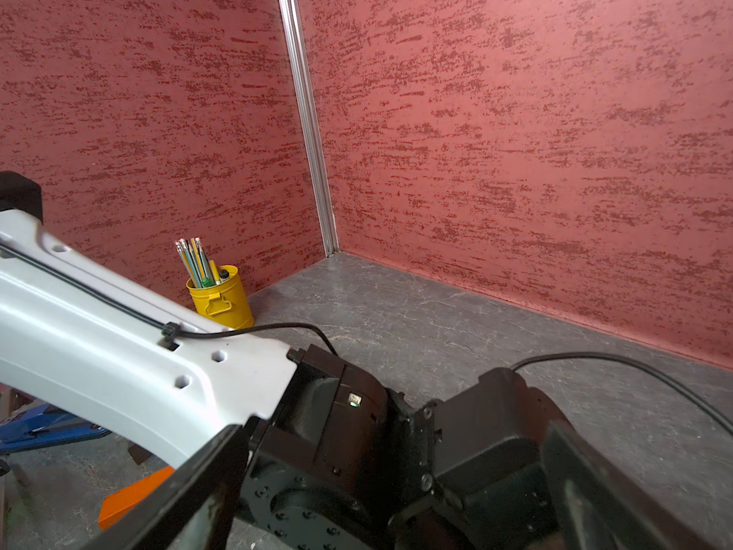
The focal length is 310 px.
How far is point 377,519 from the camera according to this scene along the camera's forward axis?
0.15m

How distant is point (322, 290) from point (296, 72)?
21.02 inches

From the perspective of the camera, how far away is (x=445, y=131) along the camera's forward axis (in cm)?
59.7

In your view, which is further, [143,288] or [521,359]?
[521,359]

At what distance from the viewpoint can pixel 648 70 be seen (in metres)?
0.37

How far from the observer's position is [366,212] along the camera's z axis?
859 mm

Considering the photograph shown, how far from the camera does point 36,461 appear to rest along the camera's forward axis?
0.46 metres

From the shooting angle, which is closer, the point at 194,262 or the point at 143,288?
the point at 143,288

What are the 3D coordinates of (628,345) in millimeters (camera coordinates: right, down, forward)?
(421, 105, 464)

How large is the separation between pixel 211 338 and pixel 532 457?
16.1 centimetres

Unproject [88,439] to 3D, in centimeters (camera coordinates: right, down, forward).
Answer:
(-39.3, 21.8, 47.6)

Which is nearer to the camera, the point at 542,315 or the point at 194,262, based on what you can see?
the point at 542,315

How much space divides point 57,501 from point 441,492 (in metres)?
0.50

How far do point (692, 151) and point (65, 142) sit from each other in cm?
97.1

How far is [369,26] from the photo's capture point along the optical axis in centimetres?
63.5

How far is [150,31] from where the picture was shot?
0.61 metres

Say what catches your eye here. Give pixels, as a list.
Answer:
- orange bar (131,500)

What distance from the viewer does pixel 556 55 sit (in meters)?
0.43
